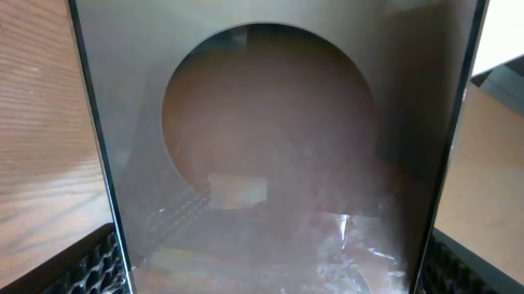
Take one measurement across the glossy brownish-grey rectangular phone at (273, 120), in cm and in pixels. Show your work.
Actual size ~ 7.9 cm
Edge pixels: (94, 120), (455, 120)
Size in the image = 455 - 94 = 361 px
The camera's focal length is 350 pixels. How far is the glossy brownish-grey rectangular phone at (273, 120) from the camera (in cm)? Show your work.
Depth = focal length * actual size / size in the image = 350 * 7.9 / 361 = 7.7 cm
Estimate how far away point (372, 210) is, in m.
0.08
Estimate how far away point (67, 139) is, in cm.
27.6
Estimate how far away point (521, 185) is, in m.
0.84
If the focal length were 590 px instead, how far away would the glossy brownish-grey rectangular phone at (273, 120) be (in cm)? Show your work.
Depth = focal length * actual size / size in the image = 590 * 7.9 / 361 = 12.9 cm
